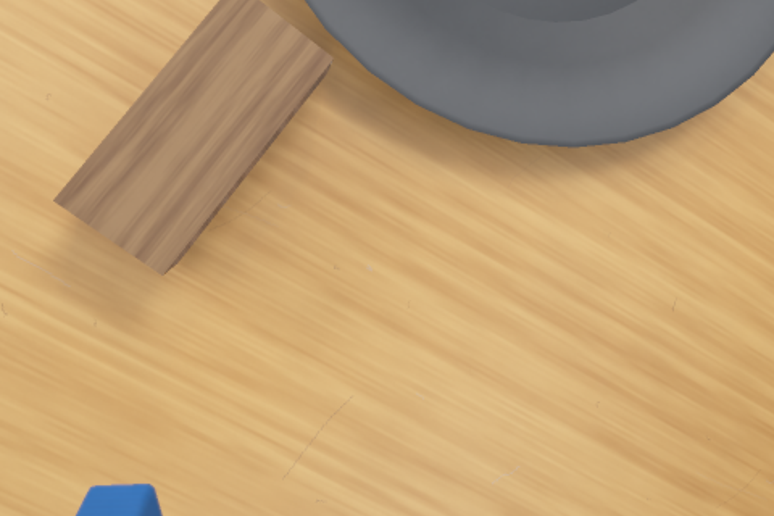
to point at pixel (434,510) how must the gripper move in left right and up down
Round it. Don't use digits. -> left: one centimetre / down: seventeen centimetres
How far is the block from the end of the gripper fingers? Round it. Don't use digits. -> eighteen centimetres
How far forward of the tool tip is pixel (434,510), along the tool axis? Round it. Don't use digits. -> fourteen centimetres
